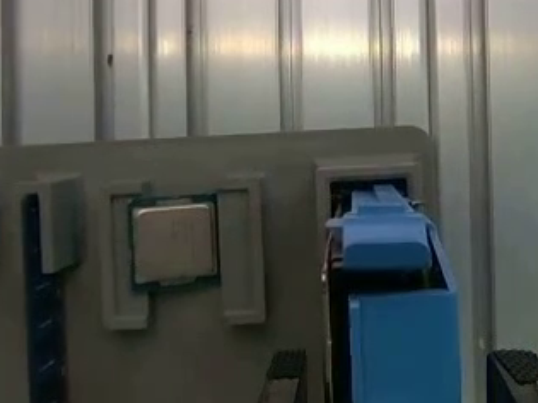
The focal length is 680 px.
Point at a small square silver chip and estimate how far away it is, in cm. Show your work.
Pixel: (173, 233)
Edges: (175, 202), (175, 284)
Span in the image = 284 - 202 = 82 px
Physical span ≈ 3.3 cm
Depth = focal length × physical span / span in the image = 680 × 3.3 / 82 = 27.4 cm
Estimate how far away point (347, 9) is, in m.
0.292
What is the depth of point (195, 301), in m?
0.278
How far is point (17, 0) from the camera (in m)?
0.294
